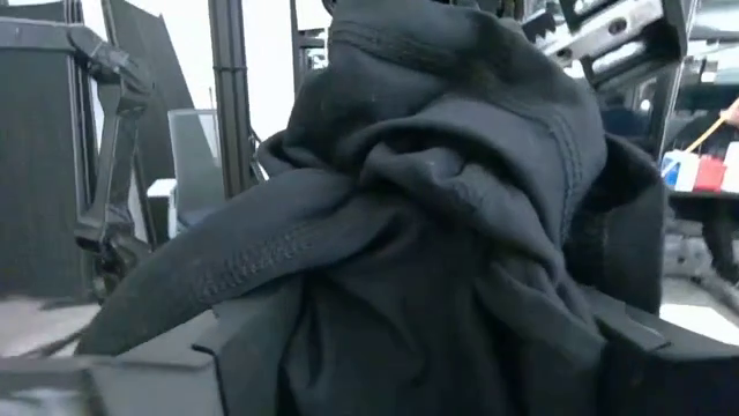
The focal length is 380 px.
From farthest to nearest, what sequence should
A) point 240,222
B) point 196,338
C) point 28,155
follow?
point 28,155
point 240,222
point 196,338

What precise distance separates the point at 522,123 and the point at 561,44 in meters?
0.099

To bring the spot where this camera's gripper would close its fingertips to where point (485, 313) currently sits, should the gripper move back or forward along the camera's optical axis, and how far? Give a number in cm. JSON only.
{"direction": "back", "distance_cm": 2.8}

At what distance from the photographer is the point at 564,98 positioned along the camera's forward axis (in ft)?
0.290

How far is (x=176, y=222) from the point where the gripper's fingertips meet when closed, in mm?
2172

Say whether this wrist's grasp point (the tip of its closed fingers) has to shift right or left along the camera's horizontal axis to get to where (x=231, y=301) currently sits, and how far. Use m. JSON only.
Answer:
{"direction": "left", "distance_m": 0.041}

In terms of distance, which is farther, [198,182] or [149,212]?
[198,182]

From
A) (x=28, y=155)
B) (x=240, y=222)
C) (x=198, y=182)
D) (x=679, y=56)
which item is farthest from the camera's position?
(x=198, y=182)

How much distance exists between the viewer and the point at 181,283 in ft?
0.261

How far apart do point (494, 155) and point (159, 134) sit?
8.247 feet

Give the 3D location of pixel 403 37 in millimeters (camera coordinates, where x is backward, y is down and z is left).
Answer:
(-89, -41, -6)

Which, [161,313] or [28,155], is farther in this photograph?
[28,155]

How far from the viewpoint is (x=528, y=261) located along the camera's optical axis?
0.243 feet

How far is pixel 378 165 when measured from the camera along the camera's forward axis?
0.083m

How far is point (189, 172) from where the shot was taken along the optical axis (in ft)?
7.297

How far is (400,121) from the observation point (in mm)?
85

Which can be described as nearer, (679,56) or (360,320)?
(360,320)

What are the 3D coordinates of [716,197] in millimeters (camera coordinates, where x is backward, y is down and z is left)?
(-1970, -61, -1797)

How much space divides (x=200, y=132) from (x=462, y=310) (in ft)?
8.814

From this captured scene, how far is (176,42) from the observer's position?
2507mm

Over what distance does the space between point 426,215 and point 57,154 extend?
2.429m

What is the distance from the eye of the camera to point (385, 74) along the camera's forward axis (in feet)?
0.294

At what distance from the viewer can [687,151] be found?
80.59 inches

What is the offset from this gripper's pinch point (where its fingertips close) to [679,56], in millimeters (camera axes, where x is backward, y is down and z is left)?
(-42, -81, -113)

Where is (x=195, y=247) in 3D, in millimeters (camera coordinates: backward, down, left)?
(-83, 9, 41)

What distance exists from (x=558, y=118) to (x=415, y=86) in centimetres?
3.4

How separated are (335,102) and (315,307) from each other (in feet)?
0.167
